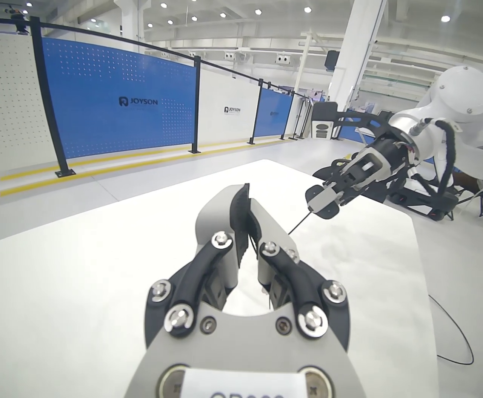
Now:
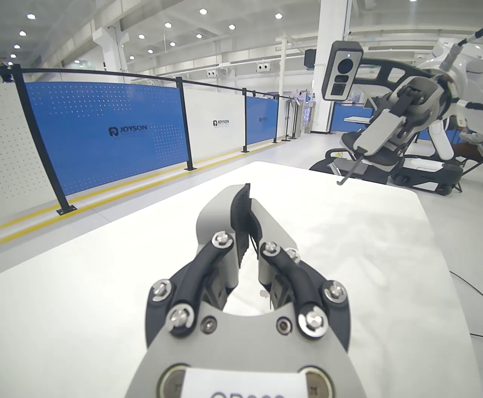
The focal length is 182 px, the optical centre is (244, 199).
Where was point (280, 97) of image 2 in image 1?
[295, 94]
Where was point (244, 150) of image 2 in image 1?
[250, 142]
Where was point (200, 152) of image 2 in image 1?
[207, 137]
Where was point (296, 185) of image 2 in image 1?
[300, 191]
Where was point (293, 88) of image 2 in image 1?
[309, 86]
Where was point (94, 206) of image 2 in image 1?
[94, 174]
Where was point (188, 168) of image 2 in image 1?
[192, 150]
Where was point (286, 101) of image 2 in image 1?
[300, 99]
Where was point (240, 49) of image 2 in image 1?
[262, 36]
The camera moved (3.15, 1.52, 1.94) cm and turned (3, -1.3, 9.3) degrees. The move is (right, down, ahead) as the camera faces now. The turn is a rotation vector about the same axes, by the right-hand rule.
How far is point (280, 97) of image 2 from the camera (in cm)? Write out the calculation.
Match in image 1: (295, 94)
Lens distortion: small
Corrected for the turn = (295, 94) rotated by (-3, 1.3, -9.3) degrees = (281, 99)
Parallax in y = 99 − 97 = 2 px, too small to triangulate
Depth by eye ≈ 411.9 cm
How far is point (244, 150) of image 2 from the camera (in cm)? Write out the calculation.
Match in image 1: (250, 142)
Lens distortion: small
Corrected for the turn = (250, 142) rotated by (-3, 1.3, -9.3) degrees = (246, 152)
Parallax in x = 246 − 244 = 2 px, too small to triangulate
Depth by eye ≈ 376.0 cm
